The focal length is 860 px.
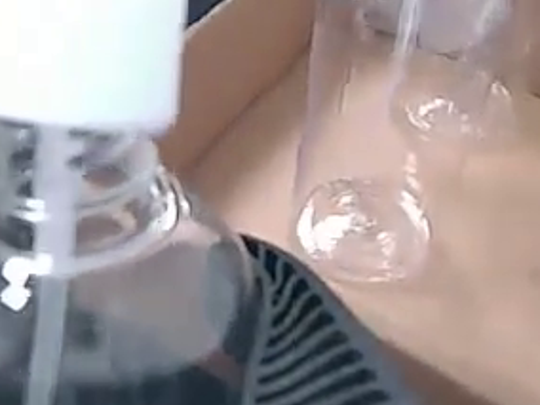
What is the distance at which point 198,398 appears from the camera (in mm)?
100

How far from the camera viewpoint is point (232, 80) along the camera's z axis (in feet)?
0.863

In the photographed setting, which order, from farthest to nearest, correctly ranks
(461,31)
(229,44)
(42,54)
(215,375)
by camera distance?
(229,44) → (461,31) → (215,375) → (42,54)

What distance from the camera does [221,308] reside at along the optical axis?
10.3 cm

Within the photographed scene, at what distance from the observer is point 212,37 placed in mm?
243

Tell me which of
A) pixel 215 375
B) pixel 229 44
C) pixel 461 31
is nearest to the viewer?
pixel 215 375

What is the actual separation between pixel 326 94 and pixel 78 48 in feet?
0.428

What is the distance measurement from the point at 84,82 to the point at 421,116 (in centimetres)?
13.1

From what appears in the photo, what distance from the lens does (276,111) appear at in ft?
0.917

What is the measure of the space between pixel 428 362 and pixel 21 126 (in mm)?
116

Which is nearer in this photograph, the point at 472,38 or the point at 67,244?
the point at 67,244

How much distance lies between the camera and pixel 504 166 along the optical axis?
271mm

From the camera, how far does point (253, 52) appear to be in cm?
26.8

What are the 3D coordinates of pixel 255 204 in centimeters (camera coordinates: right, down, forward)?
(-0.4, 0.1, 25.5)

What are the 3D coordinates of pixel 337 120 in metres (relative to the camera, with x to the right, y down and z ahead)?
(0.016, -0.019, 0.204)

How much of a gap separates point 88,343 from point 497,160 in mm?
201

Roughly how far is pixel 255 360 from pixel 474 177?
0.177 meters

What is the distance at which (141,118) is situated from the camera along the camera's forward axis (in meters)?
0.081

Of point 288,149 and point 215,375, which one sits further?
point 288,149

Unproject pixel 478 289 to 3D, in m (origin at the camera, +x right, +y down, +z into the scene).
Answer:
(0.054, 0.022, 0.243)

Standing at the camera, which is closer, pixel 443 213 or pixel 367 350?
pixel 367 350

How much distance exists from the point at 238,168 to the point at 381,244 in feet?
0.161

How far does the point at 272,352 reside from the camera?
104 millimetres
